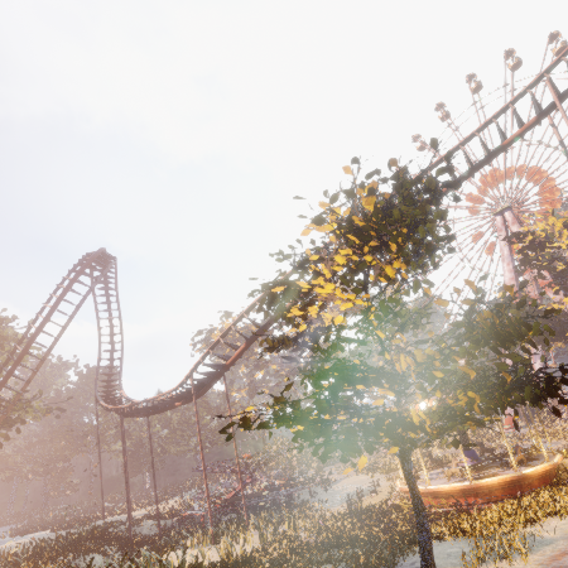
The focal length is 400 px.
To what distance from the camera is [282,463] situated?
62.2m

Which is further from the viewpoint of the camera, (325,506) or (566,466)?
(325,506)

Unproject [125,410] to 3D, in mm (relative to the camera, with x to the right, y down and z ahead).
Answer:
(-11615, 9458, 29555)

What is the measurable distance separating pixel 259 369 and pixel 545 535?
2385 inches

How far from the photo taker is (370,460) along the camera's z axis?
48.9 metres

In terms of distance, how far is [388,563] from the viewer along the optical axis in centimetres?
920

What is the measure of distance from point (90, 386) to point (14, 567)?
60896mm

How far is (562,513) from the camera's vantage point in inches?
406

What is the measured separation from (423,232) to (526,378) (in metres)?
2.80

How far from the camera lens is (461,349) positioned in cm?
562

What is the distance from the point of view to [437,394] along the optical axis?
5366 mm

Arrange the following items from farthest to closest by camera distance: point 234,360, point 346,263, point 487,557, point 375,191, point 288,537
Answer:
1. point 234,360
2. point 288,537
3. point 487,557
4. point 375,191
5. point 346,263

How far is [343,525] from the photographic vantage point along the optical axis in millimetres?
18868

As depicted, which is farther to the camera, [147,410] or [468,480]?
[147,410]

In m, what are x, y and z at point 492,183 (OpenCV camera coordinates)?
(29.77, -14.00, 57.55)

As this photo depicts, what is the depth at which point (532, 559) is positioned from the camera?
309 inches

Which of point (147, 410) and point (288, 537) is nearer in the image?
point (288, 537)

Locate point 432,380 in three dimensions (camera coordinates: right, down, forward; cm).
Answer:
(242, 159, 637)

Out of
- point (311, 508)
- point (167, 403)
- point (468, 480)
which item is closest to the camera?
point (468, 480)

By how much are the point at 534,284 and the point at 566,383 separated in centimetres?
5616

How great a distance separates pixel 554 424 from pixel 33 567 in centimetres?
4786

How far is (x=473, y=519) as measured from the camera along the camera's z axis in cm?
1061

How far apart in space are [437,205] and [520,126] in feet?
50.4
